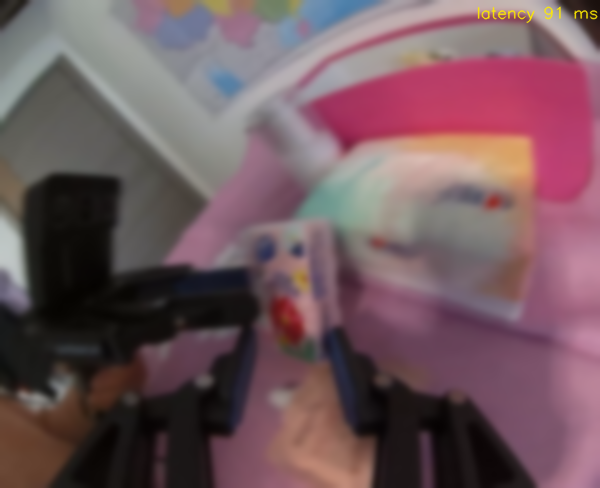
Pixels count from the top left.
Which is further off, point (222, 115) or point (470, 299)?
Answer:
Point (222, 115)
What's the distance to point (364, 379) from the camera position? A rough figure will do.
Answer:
73 millimetres
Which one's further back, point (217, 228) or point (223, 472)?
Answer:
Point (217, 228)
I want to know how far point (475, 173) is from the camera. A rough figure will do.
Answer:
83 millimetres
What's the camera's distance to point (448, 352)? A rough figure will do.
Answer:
95 millimetres
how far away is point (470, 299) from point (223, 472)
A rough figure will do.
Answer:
180 millimetres
